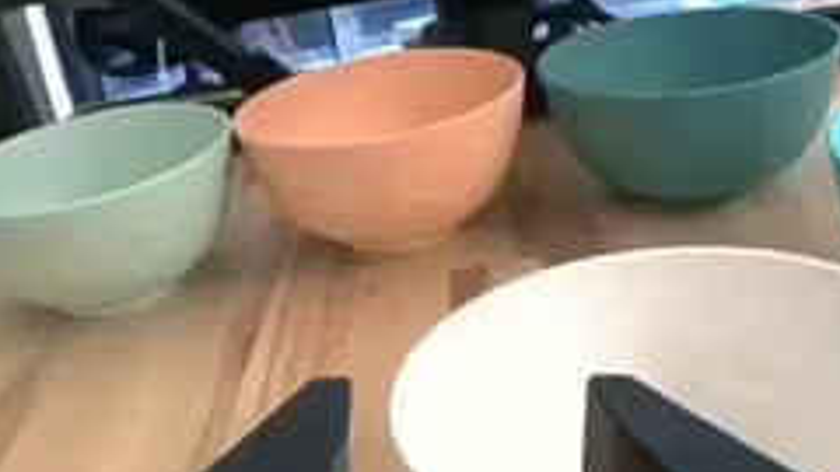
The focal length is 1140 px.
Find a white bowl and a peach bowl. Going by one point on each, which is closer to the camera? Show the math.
White bowl: at (799, 351), depth: about 34.1 cm
Peach bowl: at (372, 194), depth: about 53.2 cm
Depths: 34.1 < 53.2
Answer: white bowl
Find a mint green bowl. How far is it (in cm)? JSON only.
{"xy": [92, 232], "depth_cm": 51.1}
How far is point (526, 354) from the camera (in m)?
0.358
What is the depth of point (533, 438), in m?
0.352
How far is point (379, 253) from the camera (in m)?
0.576
